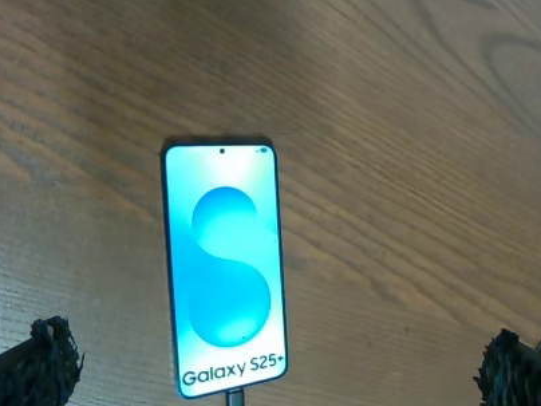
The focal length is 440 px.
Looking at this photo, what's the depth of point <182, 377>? 264 mm
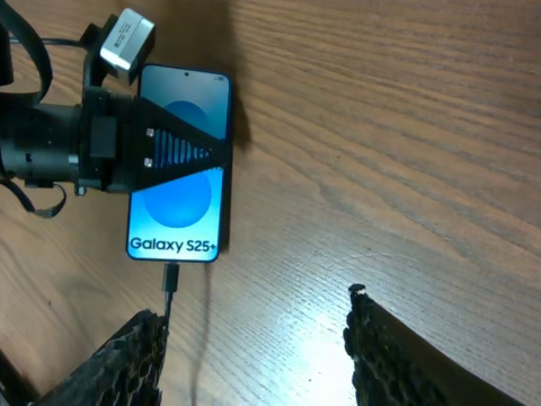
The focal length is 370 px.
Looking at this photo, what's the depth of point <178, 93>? 290 mm
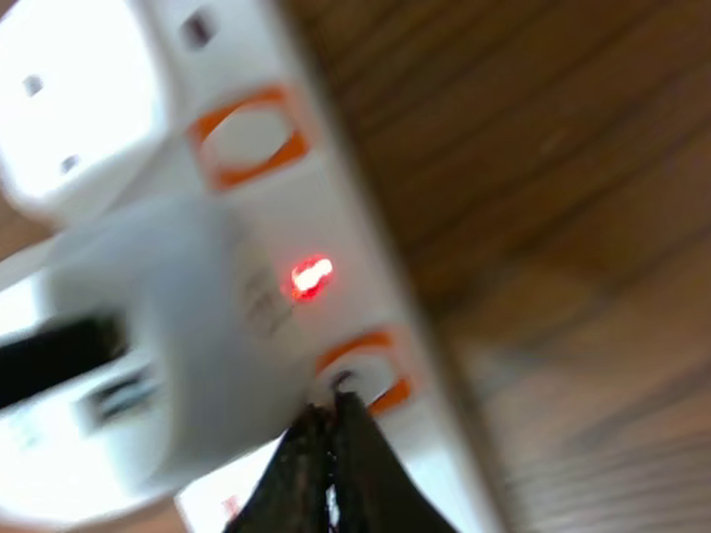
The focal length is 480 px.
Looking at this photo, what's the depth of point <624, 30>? 101 mm
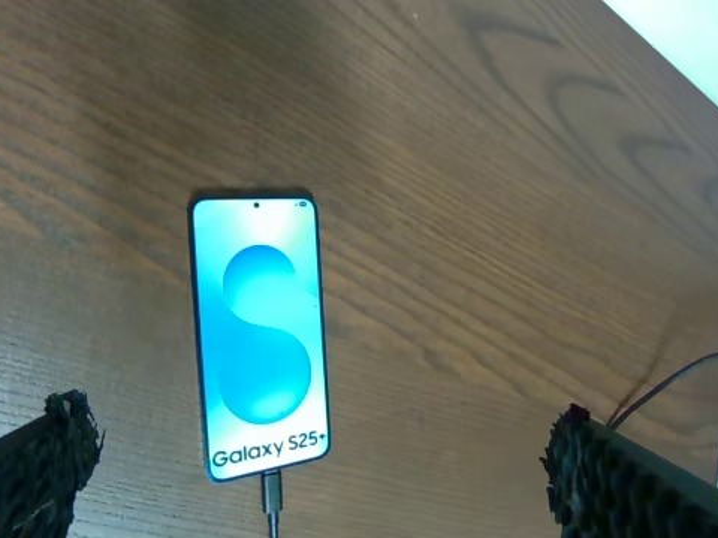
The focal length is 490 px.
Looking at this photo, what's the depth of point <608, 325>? 440 mm
